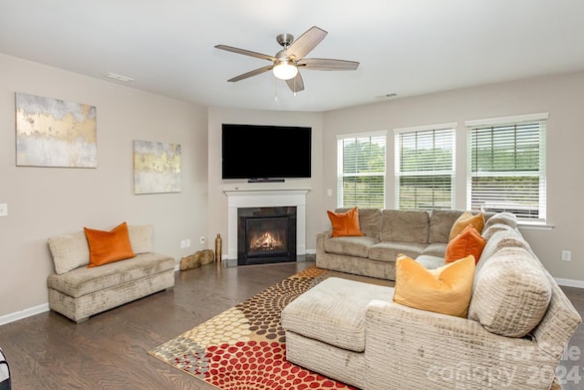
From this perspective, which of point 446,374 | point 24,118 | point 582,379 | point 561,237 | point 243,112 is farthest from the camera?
point 243,112

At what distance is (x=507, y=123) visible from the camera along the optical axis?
4065 mm

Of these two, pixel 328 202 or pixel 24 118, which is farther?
pixel 328 202

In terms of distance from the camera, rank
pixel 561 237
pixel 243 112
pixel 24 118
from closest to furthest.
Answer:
pixel 24 118 → pixel 561 237 → pixel 243 112

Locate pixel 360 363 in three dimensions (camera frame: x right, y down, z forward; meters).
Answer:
(0.43, 1.06, 1.89)

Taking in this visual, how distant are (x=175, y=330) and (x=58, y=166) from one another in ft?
7.39

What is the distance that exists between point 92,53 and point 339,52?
2.44 metres

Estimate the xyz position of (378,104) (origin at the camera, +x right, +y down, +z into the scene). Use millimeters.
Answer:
(1439, -1524, 4944)

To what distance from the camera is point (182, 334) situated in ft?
8.54

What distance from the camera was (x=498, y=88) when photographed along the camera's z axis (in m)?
4.07

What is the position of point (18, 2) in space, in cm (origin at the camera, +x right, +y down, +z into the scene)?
(-195, -137, 201)

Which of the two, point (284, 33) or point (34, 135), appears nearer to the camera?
point (284, 33)

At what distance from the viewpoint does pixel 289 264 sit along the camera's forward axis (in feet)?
16.2

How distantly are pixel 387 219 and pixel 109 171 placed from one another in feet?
13.0

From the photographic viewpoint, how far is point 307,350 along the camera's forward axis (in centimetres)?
209

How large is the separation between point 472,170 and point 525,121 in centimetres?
86

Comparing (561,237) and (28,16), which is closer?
(28,16)

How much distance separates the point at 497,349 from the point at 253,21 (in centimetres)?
266

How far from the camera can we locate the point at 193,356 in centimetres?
228

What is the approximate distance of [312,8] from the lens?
2156 millimetres

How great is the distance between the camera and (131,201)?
398 centimetres

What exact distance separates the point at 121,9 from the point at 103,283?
251cm

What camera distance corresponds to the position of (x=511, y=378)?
1481 millimetres
